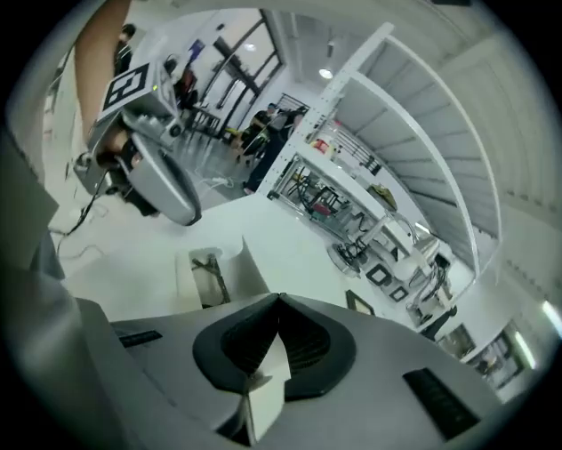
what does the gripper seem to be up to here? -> it seems to be picking up or moving a thin, pale piece near a small open box.
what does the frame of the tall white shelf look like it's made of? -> white painted metal
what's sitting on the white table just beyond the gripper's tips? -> a small open white box with something dark inside is on the table there.
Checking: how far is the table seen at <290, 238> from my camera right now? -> around 15.0in
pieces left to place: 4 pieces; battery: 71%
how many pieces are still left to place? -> 4 pieces
